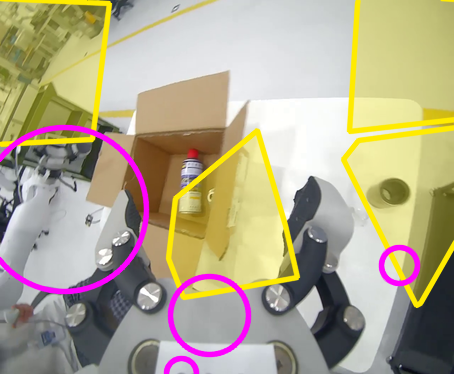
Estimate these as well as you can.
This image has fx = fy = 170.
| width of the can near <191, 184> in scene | 0.061 m. |
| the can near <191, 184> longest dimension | 0.197 m. |
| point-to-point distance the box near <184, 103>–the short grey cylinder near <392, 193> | 0.470 m. |
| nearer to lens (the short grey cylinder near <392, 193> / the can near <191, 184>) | The short grey cylinder. |
